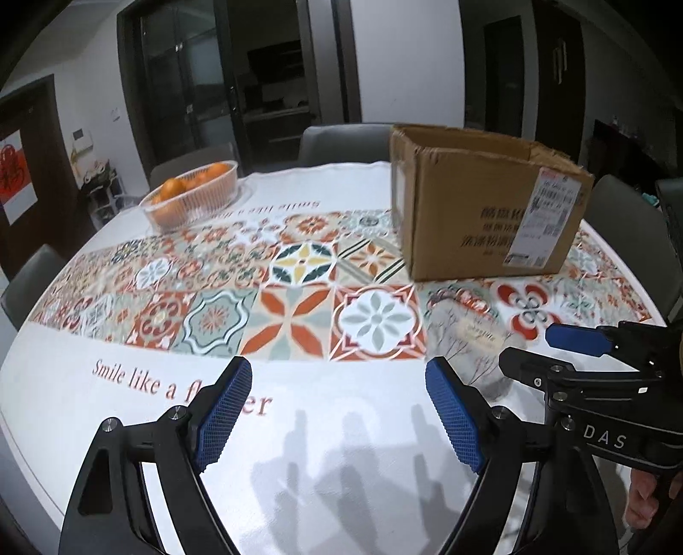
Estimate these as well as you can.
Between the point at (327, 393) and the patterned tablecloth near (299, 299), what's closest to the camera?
The point at (327, 393), by the look of it.
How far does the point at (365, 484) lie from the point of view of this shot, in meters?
Its depth is about 0.147 meters.
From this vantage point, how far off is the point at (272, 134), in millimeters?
The depth is 2872 millimeters.
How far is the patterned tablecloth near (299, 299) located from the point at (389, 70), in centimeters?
Straight line: 140.3 centimeters.
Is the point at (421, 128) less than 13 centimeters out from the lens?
no
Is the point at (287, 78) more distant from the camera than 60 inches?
yes
